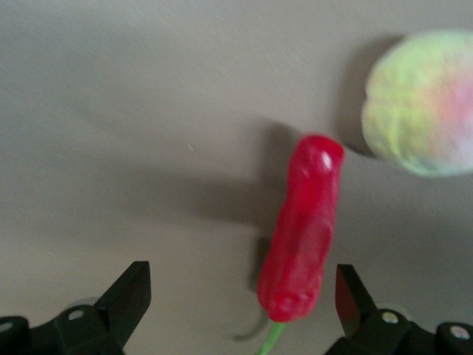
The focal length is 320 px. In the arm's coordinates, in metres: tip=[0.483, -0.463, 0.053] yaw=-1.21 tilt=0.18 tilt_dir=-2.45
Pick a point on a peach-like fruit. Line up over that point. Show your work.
Peach-like fruit: pixel (442, 102)
Where the gripper would land: (243, 229)
Gap right in the image: about 0.097 m
Gap up in the image: about 0.090 m
Image right, in the arm's axes = (cos(yaw), sin(yaw)) = (cos(-1.21), sin(-1.21)) = (0.353, -0.936)
Image up, in the arm's axes = (-sin(yaw), cos(yaw)) = (0.936, 0.353)
Move = gap right * image right + gap up * image up = 0.097 * (0.353, -0.936) + 0.090 * (0.936, 0.353) = (0.118, -0.059) m
New position = tip + move = (0.483, -0.463) + (0.118, -0.059) = (0.601, -0.522) m
Length of the move = sqrt(0.118^2 + (-0.059)^2) = 0.132 m
Already lined up (within 0.02 m)? 0.132 >= 0.02, so no
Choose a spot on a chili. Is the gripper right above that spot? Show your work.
Chili: pixel (303, 228)
Where the gripper would land: (243, 229)
Gap right in the image: about 0.035 m
Gap up in the image: about 0.019 m
Image right, in the arm's axes = (cos(yaw), sin(yaw)) = (cos(-1.21), sin(-1.21)) = (0.353, -0.936)
Image up, in the arm's axes = (-sin(yaw), cos(yaw)) = (0.936, 0.353)
Move = gap right * image right + gap up * image up = 0.035 * (0.353, -0.936) + 0.019 * (0.936, 0.353) = (0.030, -0.026) m
New position = tip + move = (0.483, -0.463) + (0.030, -0.026) = (0.513, -0.489) m
Length of the move = sqrt(0.030^2 + (-0.026)^2) = 0.040 m
Lined up (within 0.02 m)? 0.040 >= 0.02, so no
